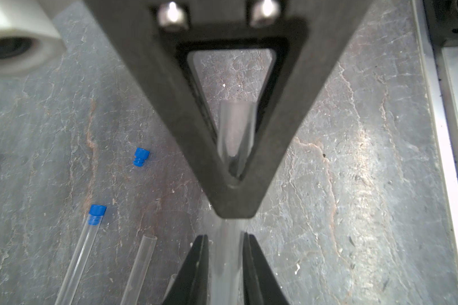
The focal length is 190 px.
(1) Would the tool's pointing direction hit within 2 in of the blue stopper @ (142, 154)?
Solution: no
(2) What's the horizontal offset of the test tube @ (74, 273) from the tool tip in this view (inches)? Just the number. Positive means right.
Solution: -6.6
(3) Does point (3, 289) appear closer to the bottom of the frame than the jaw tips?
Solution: yes
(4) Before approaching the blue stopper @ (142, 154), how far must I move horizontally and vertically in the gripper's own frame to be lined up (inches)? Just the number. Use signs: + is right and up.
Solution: [-4.0, -1.3]
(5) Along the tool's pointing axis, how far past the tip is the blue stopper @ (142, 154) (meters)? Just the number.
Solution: 0.139
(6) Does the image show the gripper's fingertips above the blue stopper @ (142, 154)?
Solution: no
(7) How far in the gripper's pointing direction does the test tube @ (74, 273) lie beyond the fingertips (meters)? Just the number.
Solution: 0.065
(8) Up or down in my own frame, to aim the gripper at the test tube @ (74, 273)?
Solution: down
